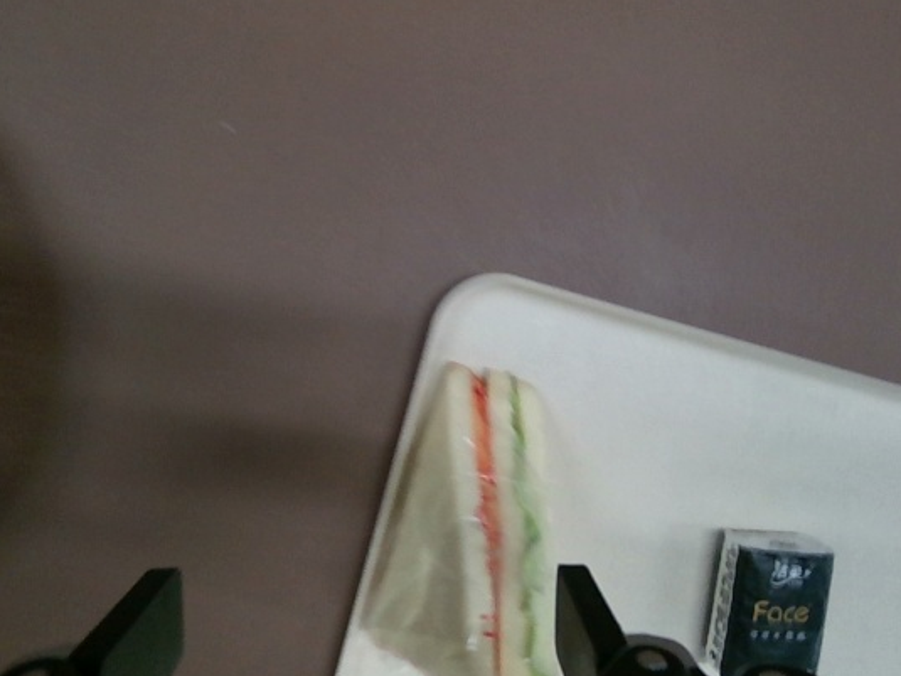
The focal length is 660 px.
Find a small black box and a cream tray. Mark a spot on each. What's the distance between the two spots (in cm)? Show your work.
Small black box: at (772, 606), depth ~ 34.1 cm
Cream tray: at (760, 440), depth ~ 36.2 cm
Offset in the image plane ~ 8.3 cm
Depth offset = 36.2 - 34.1 = 2.1 cm
Total distance = sqrt(offset in the image plane**2 + depth offset**2) = sqrt(8.3**2 + 2.1**2) = 8.6 cm
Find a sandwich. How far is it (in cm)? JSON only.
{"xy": [480, 533], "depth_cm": 28.1}
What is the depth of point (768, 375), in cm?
36.1
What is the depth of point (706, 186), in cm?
35.2
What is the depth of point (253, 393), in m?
0.329
